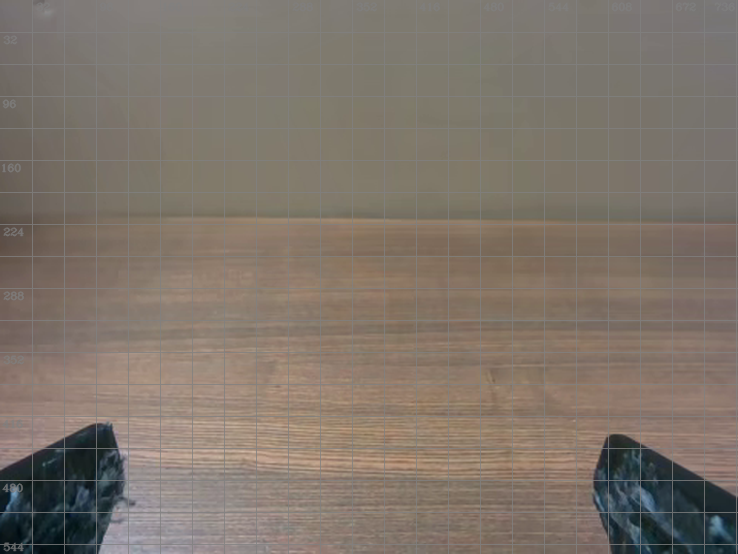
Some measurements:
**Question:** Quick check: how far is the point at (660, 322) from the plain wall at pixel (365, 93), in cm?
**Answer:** 38.2 cm

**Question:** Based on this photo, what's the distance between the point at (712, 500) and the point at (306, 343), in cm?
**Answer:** 35.3 cm

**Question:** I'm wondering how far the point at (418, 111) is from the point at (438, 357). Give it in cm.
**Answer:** 31.4 cm

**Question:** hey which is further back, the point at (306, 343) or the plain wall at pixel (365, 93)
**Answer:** the plain wall at pixel (365, 93)

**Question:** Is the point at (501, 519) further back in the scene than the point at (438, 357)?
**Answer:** no

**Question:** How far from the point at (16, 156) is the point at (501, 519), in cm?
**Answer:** 68.2 cm

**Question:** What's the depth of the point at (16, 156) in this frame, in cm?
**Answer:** 61.6 cm

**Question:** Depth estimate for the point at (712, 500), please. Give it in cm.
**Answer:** 6.8 cm

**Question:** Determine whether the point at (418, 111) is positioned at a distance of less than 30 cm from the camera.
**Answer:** no

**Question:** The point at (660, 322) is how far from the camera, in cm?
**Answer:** 43.0 cm

